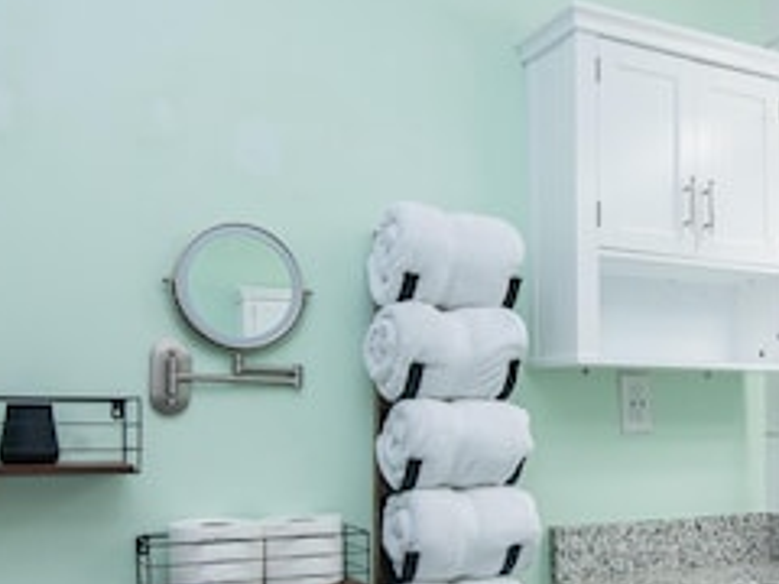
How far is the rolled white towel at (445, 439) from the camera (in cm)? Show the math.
Edge pixels: (375, 447), (534, 442)
True span ≈ 26.3 cm
Apparent span = sqrt((534 - 375)^2 + (447 - 442)^2) = 159 px
Focal length ≈ 940 px
Depth = focal length * true span / apparent span = 940 * 26.3 / 159 = 155.5 cm
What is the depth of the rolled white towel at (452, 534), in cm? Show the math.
Edge pixels: (381, 538), (542, 531)
True span ≈ 26.8 cm
Apparent span = sqrt((542 - 381)^2 + (538 - 531)^2) = 161 px
Depth = focal length * true span / apparent span = 940 * 26.8 / 161 = 156.5 cm
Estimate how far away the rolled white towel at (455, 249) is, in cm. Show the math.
Edge pixels: (367, 254), (524, 259)
True span ≈ 26.0 cm
Apparent span = sqrt((524 - 367)^2 + (259 - 254)^2) = 157 px
Depth = focal length * true span / apparent span = 940 * 26.0 / 157 = 155.7 cm
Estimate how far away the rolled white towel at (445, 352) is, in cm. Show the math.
Edge pixels: (361, 352), (526, 352)
True span ≈ 27.3 cm
Apparent span = 526 - 361 = 165 px
Depth = focal length * true span / apparent span = 940 * 27.3 / 165 = 155.5 cm
